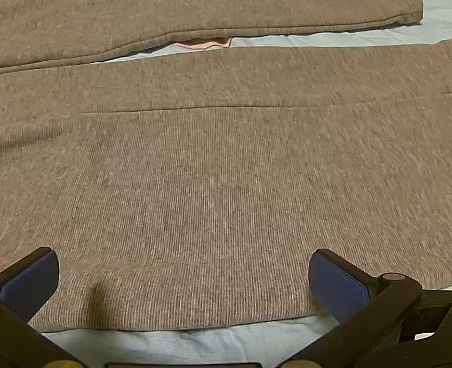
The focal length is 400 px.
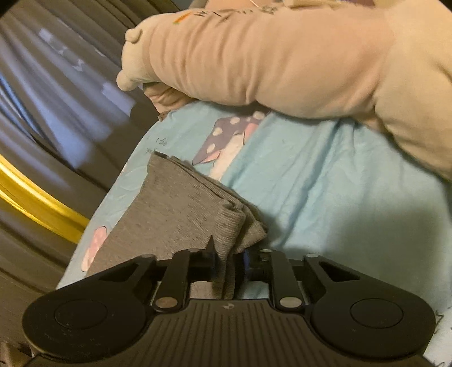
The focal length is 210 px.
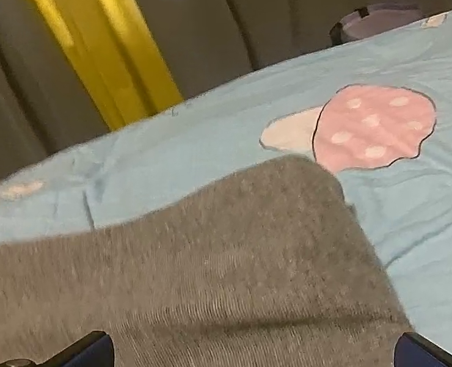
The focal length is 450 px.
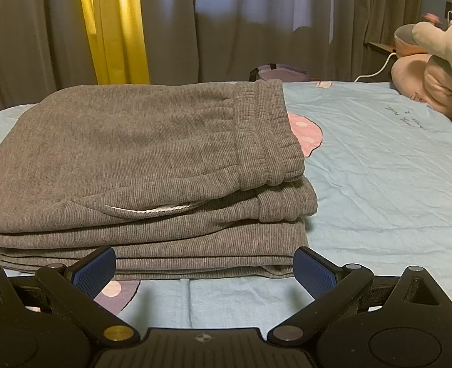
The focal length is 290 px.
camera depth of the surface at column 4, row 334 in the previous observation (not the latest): 23.7 centimetres
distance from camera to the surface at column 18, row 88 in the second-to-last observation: 114.8 centimetres
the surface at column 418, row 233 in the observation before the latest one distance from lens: 23.1 centimetres
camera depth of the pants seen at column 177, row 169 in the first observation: 25.7 centimetres
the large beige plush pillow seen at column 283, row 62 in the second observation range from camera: 14.8 centimetres
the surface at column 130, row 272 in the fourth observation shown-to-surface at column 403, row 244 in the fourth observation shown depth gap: 3.0 centimetres
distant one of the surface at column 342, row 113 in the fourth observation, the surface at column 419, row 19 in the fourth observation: The surface at column 419, row 19 in the fourth observation
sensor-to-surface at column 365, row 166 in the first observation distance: 26.0 centimetres
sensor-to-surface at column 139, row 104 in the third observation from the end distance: 110.9 centimetres
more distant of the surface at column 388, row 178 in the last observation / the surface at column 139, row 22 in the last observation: The surface at column 139, row 22 in the last observation
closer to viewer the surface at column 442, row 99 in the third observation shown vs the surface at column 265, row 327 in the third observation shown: The surface at column 265, row 327 in the third observation shown
